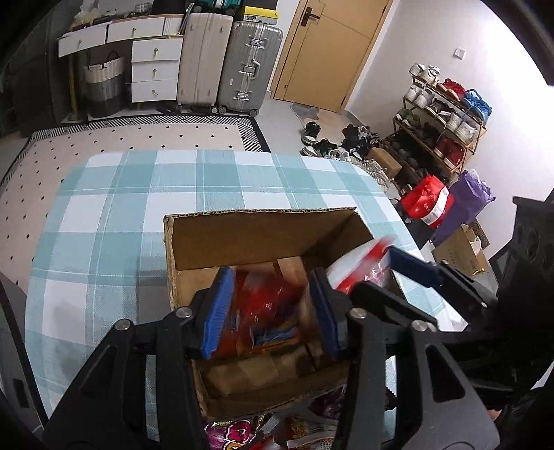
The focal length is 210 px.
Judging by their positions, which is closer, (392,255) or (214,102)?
(392,255)

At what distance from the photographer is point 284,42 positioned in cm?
146.2

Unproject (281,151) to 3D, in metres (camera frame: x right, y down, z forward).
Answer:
(0.063, -0.411, 1.301)

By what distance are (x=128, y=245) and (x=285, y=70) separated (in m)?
2.11

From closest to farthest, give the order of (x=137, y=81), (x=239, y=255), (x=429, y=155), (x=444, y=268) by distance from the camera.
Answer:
(x=444, y=268) → (x=239, y=255) → (x=137, y=81) → (x=429, y=155)

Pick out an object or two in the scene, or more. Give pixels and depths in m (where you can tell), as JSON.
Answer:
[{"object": "open cardboard box", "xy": [263, 239], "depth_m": 0.216}, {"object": "blurred red snack bag", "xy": [266, 311]}, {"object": "shoe rack", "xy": [439, 125]}, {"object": "blue checked cloth", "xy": [138, 193], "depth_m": 0.281}]

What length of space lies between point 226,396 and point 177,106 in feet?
5.30

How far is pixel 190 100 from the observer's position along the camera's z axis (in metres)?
1.29

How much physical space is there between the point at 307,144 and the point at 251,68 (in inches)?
26.73

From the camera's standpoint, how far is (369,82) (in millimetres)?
1843

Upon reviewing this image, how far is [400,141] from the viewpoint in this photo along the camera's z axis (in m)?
1.46

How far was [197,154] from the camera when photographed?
1.230ft

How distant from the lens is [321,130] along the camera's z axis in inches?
68.16

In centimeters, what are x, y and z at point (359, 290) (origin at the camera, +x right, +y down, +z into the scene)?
(5.0, 4.2, 10.9)

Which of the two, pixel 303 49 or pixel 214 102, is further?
pixel 303 49

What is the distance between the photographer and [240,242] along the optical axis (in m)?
0.21

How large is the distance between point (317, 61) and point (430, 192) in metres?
1.72

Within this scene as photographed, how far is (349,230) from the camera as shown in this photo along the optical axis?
23.8 cm
